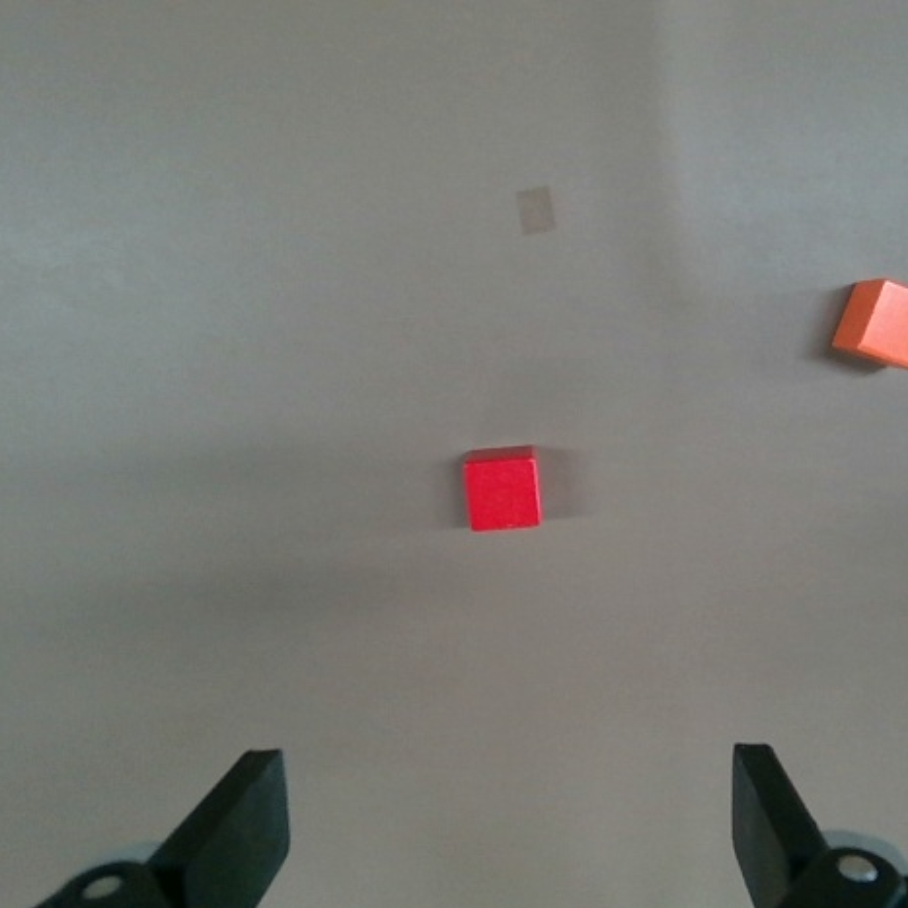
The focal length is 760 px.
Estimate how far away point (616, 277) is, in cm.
53.2
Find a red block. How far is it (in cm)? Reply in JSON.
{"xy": [501, 476], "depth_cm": 51.4}
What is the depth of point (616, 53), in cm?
50.1
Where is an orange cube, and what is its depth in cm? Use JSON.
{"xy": [891, 322], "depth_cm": 49.9}
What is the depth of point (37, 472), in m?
0.545
